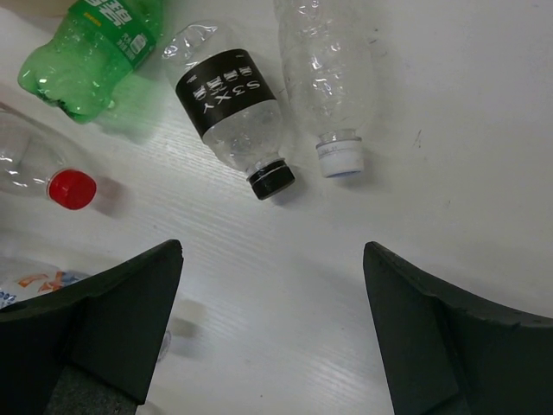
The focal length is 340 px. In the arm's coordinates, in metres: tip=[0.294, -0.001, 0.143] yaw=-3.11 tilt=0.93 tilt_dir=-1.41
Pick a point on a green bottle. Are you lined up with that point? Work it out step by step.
Green bottle: at (104, 38)
Spot straight below the gripper: (303, 237)
Gap right in the picture ≈ -0.147 m
Gap up in the picture ≈ 0.151 m
Picture right, in the arm's axes = (cos(yaw), sin(yaw)) = (cos(-3.11), sin(-3.11)) = (-1.000, -0.032)
Picture up, in the arm's axes = (-sin(yaw), cos(yaw)) = (0.032, -1.000)
Move = gap right × picture right + gap up × picture up = -0.147 × (-1.000, -0.032) + 0.151 × (0.032, -1.000) = (0.152, -0.146) m
New position = tip + move = (0.294, -0.001) + (0.152, -0.146) = (0.446, -0.147) m
Distance to move = √(0.152² + (-0.146)²) = 0.211 m
Lined up (within 0.02 m)? 0.211 ≥ 0.02, so no
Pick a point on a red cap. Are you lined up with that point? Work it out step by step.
Red cap: at (72, 189)
Spot straight below the gripper: (303, 237)
Gap right in the picture ≈ -0.183 m
Gap up in the picture ≈ 0.037 m
Picture right, in the arm's axes = (cos(yaw), sin(yaw)) = (cos(-3.11), sin(-3.11)) = (-1.000, -0.032)
Picture up, in the arm's axes = (-sin(yaw), cos(yaw)) = (0.032, -1.000)
Move = gap right × picture right + gap up × picture up = -0.183 × (-1.000, -0.032) + 0.037 × (0.032, -1.000) = (0.184, -0.031) m
New position = tip + move = (0.294, -0.001) + (0.184, -0.031) = (0.478, -0.032) m
Distance to move = √(0.184² + (-0.031)²) = 0.187 m
Lined up (within 0.02 m)? 0.187 ≥ 0.02, so no
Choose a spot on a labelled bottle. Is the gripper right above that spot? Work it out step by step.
Labelled bottle: at (225, 95)
Spot straight below the gripper: (303, 237)
Gap right in the picture ≈ -0.046 m
Gap up in the picture ≈ 0.097 m
Picture right, in the arm's axes = (cos(yaw), sin(yaw)) = (cos(-3.11), sin(-3.11)) = (-1.000, -0.032)
Picture up, in the arm's axes = (-sin(yaw), cos(yaw)) = (0.032, -1.000)
Move = gap right × picture right + gap up × picture up = -0.046 × (-1.000, -0.032) + 0.097 × (0.032, -1.000) = (0.049, -0.096) m
New position = tip + move = (0.294, -0.001) + (0.049, -0.096) = (0.343, -0.097) m
Distance to move = √(0.049² + (-0.096)²) = 0.108 m
Lined up (within 0.02 m)? 0.108 ≥ 0.02, so no
